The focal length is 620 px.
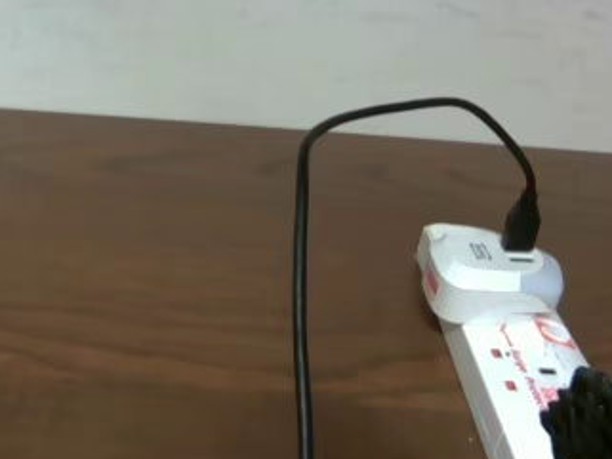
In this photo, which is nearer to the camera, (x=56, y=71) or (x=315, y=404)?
(x=315, y=404)

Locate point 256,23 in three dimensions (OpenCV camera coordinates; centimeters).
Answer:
(-4.7, -19.3, 57.2)

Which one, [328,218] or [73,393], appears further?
[328,218]

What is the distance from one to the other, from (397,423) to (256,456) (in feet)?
0.243

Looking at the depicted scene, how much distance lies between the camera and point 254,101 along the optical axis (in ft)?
2.017

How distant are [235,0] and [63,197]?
0.802 ft

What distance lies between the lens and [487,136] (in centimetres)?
64.3

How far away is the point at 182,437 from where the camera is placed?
0.290 metres

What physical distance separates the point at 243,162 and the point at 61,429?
1.000ft

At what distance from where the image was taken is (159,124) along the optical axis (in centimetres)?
58.9

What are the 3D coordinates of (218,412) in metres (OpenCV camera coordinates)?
(-0.044, 0.091, 0.306)

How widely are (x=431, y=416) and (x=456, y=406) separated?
1.6cm

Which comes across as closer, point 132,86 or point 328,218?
point 328,218

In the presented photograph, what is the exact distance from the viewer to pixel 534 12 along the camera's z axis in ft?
1.909

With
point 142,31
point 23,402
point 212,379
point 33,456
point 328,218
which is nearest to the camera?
point 33,456

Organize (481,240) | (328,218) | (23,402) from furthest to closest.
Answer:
(328,218), (481,240), (23,402)

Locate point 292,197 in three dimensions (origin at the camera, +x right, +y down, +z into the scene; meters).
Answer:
(-0.012, -0.026, 0.495)

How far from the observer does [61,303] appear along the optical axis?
1.170 feet

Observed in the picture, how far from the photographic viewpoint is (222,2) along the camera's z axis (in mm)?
561

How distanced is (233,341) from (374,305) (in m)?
0.094

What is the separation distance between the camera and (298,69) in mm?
599

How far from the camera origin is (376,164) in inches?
22.11

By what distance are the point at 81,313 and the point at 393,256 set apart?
0.702 ft
